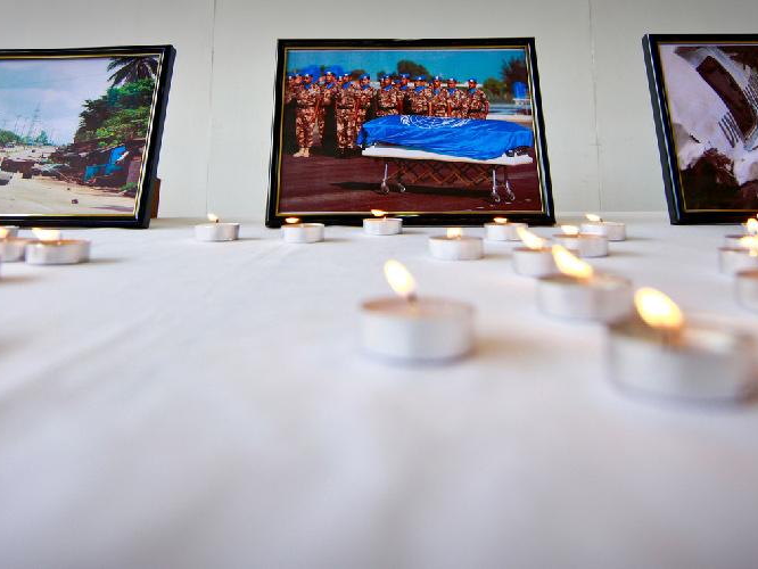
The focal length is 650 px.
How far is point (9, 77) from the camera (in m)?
0.608
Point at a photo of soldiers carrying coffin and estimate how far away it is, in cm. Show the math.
Position in the image: (409, 132)
Edges: (277, 130), (541, 135)
Apparent size = √((541 − 277)² + (135 − 130)²) = 264 px
Actual size ≈ 24.5 cm
Distance from the camera = focal length × actual size ÷ apparent size = 650 × 24.5 ÷ 264 = 60.3 cm
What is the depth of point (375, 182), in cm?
58.9
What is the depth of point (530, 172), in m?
0.586
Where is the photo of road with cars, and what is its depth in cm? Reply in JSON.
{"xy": [30, 137], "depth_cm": 59.6}
